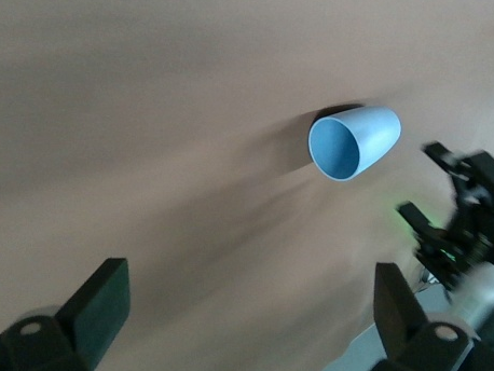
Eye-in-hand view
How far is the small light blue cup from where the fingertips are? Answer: 36.9 cm
